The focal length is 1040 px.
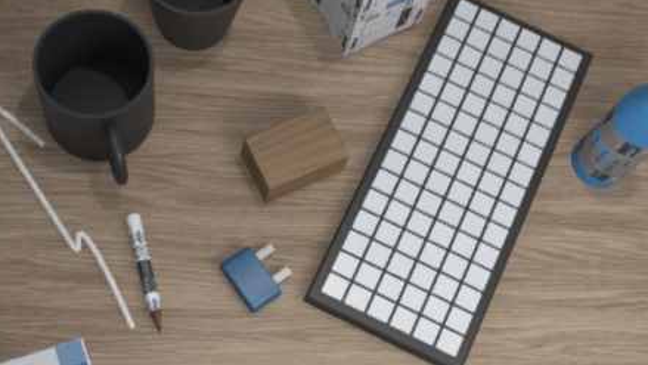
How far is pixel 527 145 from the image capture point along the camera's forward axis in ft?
2.786

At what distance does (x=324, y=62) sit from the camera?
86.7cm

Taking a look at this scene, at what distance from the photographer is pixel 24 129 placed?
31.65 inches

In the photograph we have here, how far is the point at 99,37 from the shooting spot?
79.5 cm

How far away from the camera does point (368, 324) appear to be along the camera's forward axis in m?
0.781

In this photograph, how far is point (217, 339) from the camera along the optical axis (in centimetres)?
77.4

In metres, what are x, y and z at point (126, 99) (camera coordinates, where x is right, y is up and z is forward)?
(-0.157, 0.066, 0.826)

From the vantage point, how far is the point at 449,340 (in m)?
0.782

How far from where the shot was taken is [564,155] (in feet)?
2.854

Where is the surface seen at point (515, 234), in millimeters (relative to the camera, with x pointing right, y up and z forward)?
(150, -41, 824)

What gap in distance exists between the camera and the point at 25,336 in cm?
75.3
